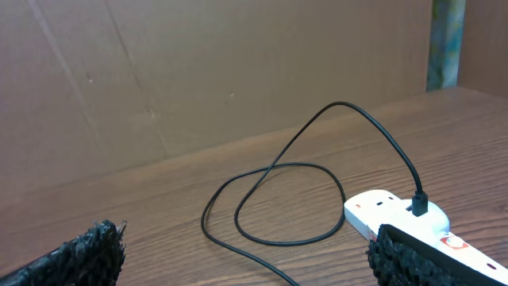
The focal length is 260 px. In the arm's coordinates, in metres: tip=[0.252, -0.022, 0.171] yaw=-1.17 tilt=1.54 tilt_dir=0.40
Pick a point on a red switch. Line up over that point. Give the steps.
Red switch: pixel (455, 240)
Spot straight below the gripper: below the picture
Offset right in the picture ≈ 0.163 m
Offset up in the picture ≈ 0.109 m
Picture right, in the arm's axes = (cos(yaw), sin(yaw)) = (cos(-1.17), sin(-1.17)) = (0.390, -0.921)
Picture up, in the arm's axes = (-sin(yaw), cos(yaw)) = (0.921, 0.390)
Move = offset right × picture right + offset up × picture up = 0.163 × (0.390, -0.921) + 0.109 × (0.921, 0.390) = (0.164, -0.108) m
Target = tip + move = (0.252, -0.022) + (0.164, -0.108) = (0.416, -0.130) m
Distance to move = √(0.164² + (-0.108)²) = 0.196 m
Already lined up (within 0.02 m)? 0.196 ≥ 0.02, so no
